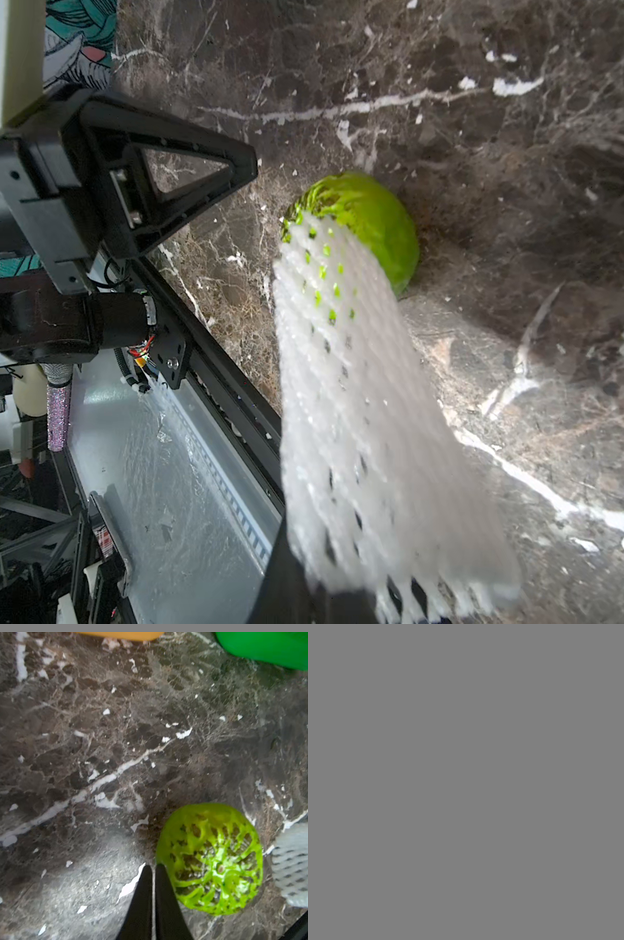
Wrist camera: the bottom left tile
- What's the range from the camera to the green basket located at (209, 857)? A rough figure will do.
- The camera is separated from the green basket located at (209, 857) by 114 millimeters.
- Any idea how wide the green basket located at (209, 857) is? A rough figure will do.
- Side to side, the width of the green basket located at (209, 857) is about 70 millimeters.
